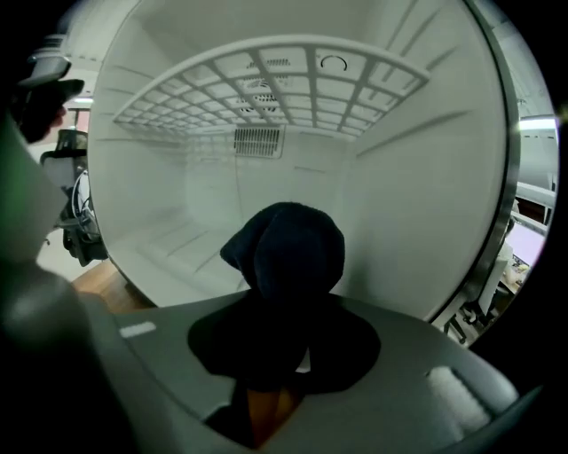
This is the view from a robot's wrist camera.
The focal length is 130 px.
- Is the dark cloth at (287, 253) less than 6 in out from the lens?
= Yes.
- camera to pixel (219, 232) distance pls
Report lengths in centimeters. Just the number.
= 24.6
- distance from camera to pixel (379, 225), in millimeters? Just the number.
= 92
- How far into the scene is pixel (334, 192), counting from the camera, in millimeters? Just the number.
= 223
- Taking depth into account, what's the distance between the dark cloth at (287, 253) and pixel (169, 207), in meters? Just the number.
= 0.312
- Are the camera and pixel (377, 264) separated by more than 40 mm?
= Yes.
